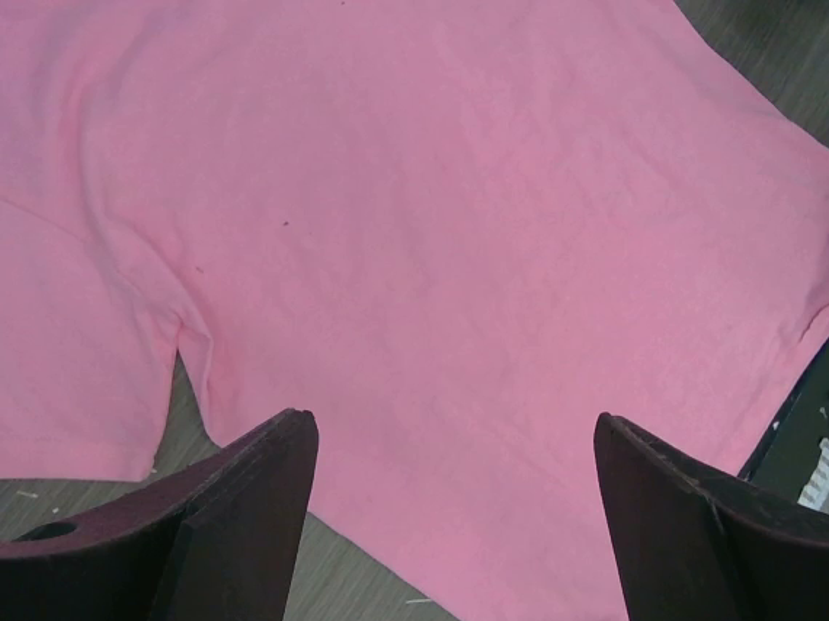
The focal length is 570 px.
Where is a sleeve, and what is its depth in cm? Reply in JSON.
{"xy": [85, 348], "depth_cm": 33.5}
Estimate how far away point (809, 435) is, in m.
0.447
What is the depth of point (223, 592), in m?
0.091
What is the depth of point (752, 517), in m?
0.078
